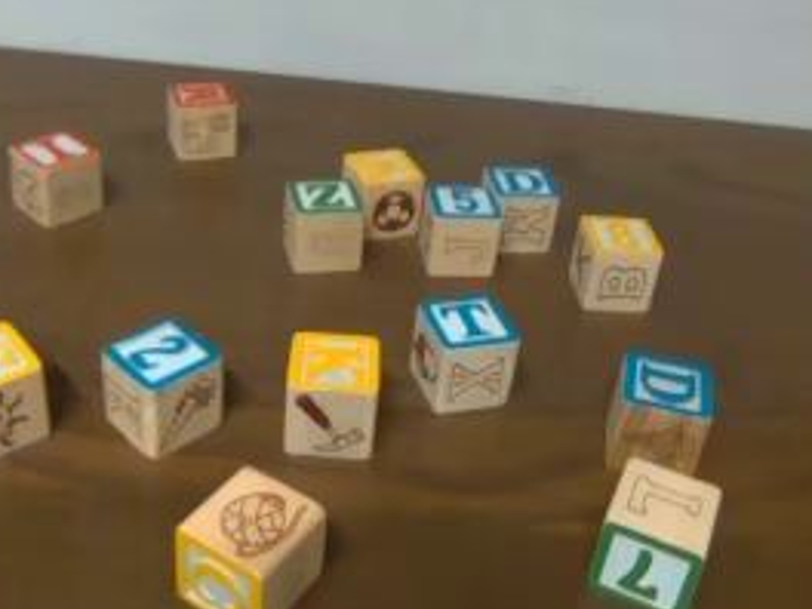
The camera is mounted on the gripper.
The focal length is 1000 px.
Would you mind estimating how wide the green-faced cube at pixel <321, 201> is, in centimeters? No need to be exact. I'd estimate 3 cm.
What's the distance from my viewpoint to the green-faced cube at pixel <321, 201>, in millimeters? Depth: 426 mm.
